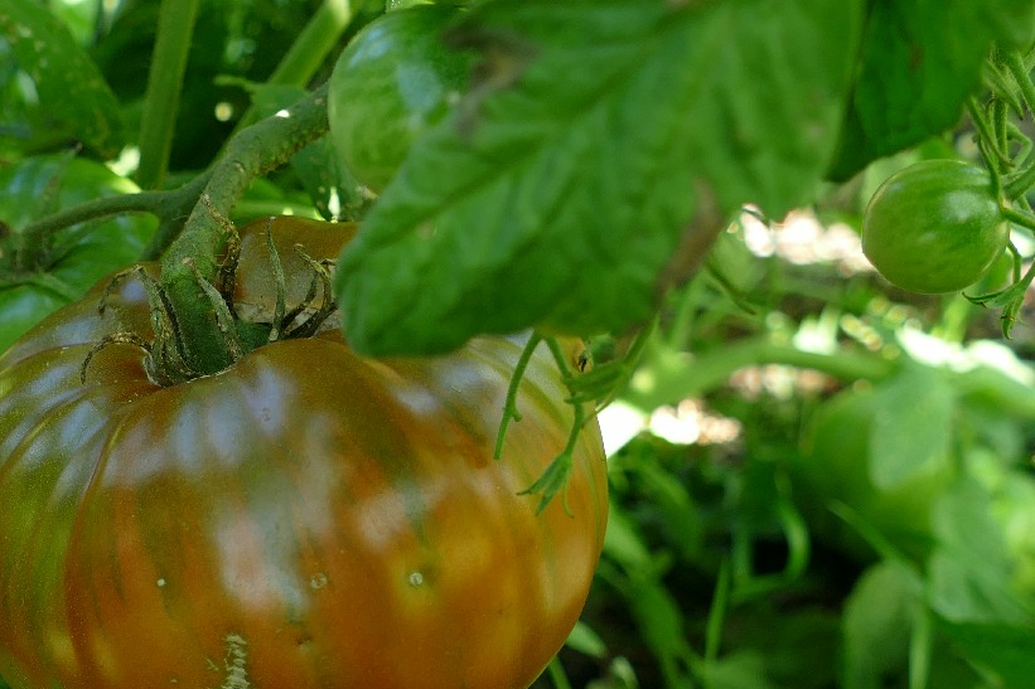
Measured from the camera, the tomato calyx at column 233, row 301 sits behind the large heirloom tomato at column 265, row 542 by 3.6cm.
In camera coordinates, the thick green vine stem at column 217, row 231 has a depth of 26.0cm.
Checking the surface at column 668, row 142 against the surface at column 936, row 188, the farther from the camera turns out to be the surface at column 936, row 188.
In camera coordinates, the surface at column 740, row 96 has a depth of 18.9cm.
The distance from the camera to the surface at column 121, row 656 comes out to 23.8cm.
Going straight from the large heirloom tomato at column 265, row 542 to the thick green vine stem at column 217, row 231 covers 5.6cm.
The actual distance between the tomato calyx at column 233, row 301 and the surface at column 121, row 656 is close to 6.3cm.
